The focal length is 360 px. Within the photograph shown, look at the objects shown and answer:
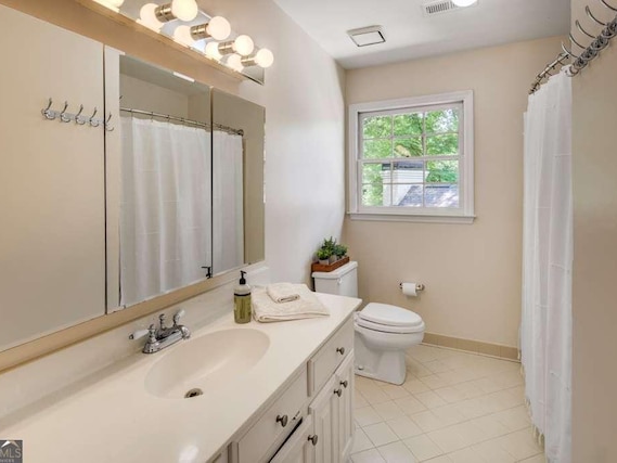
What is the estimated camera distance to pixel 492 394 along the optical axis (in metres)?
2.40

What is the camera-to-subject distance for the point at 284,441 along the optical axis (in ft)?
3.57

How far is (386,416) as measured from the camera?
215cm

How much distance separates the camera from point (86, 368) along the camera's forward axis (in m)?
1.04

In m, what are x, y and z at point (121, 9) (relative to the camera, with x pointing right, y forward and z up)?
(-0.61, 1.16, 0.72)

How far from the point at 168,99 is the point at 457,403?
7.71ft

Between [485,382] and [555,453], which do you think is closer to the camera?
[555,453]

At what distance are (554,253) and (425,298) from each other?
1.55 metres

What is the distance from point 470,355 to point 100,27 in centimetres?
315

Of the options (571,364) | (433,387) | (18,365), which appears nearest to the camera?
(18,365)

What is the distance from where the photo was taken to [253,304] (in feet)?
5.14

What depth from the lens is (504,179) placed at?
278cm

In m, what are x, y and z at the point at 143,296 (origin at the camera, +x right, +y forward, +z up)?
(-0.59, 1.27, -0.23)

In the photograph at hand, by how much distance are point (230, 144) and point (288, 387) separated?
114cm

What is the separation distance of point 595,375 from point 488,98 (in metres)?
2.31

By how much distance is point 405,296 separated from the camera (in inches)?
125

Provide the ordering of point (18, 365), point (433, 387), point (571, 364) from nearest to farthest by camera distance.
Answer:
point (18, 365) < point (571, 364) < point (433, 387)

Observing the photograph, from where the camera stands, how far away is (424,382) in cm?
254

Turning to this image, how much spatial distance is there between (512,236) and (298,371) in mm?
2334

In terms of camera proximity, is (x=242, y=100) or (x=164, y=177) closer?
(x=164, y=177)

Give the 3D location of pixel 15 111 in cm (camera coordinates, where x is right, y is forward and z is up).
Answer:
(-73, 88, 30)

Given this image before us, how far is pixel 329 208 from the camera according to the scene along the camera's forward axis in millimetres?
2936

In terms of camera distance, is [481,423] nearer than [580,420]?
No
